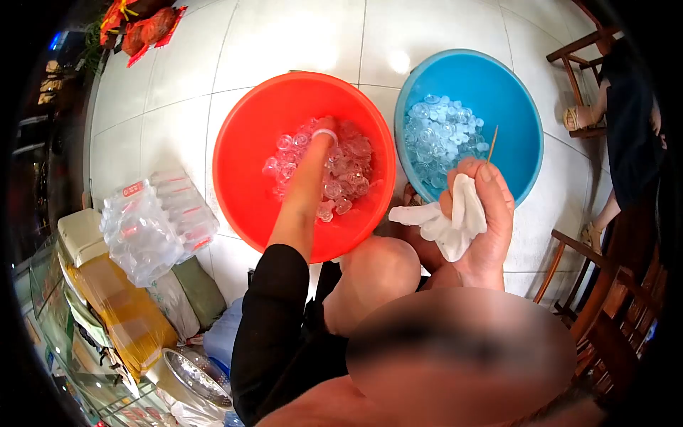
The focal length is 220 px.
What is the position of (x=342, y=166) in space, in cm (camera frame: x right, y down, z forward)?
(0.5, -12.4, 56.8)

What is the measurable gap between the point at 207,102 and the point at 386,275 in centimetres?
88.0

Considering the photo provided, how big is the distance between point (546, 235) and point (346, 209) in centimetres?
86.5

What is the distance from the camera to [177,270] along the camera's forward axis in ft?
2.32

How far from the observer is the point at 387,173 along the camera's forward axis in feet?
1.16

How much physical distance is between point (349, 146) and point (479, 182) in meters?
0.45

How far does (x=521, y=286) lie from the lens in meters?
0.66

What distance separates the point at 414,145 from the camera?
0.56 metres

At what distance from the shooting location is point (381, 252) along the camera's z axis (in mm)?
309

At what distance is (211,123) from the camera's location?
0.70 m

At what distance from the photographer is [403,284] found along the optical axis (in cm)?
28.5

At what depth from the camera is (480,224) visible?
5.41 inches

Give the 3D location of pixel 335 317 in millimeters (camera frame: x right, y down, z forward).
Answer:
(-7, 184, 357)

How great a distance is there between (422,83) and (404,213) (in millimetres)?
463

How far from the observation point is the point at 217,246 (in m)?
0.83

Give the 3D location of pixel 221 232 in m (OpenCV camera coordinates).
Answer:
(-0.482, 0.075, 0.796)

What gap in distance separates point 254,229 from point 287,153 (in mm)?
235

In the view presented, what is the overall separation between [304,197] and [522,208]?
0.79 metres
